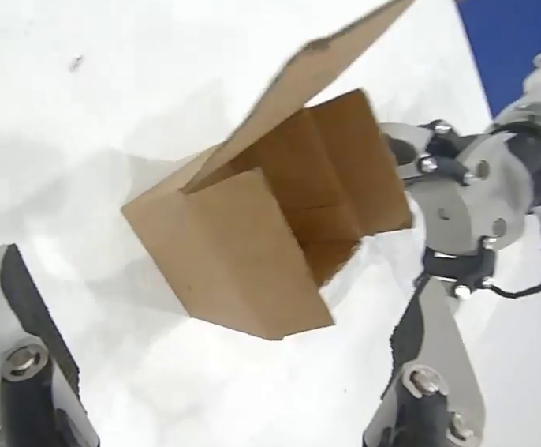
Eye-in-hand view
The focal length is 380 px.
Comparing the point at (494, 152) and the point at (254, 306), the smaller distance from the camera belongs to the point at (254, 306).
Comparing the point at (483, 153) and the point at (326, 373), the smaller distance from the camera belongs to the point at (483, 153).
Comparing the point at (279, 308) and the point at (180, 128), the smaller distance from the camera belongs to the point at (279, 308).
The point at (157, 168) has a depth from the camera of 22.7 centimeters.
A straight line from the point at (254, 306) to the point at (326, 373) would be 16.1 centimeters long.
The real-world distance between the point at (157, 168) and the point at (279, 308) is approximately 11.5 centimeters.
